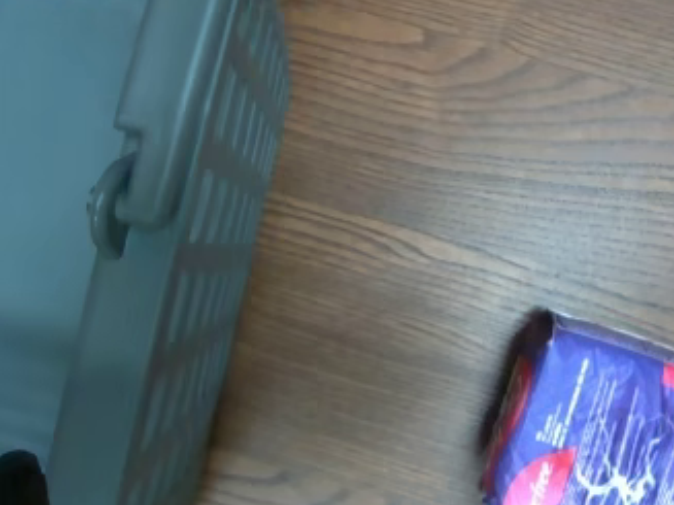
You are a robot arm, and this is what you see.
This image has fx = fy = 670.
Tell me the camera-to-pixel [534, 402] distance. 34.6 cm.
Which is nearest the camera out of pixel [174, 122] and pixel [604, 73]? Pixel [174, 122].
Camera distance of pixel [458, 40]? 41.2 cm.
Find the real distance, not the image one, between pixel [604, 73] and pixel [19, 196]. 37.1 cm.
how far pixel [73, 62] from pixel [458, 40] 24.1 cm.
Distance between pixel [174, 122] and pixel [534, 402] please 26.7 cm.
